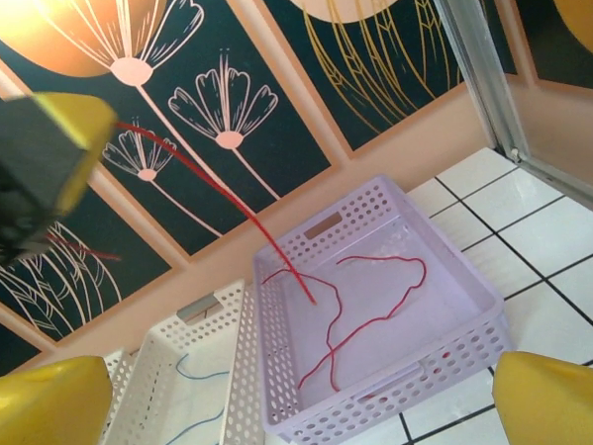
> how far between the lilac basket at (475, 320) and pixel (71, 189)
In centimetres, please. A rough figure will do.
Approximately 32 cm.
> how far between pixel (361, 25) and pixel (314, 133)
In centimetres, please. A rough figure will do.
Approximately 17 cm.
> how far between pixel (282, 199) and pixel (576, 144)
In centimetres, please. A rough figure will do.
Approximately 43 cm.
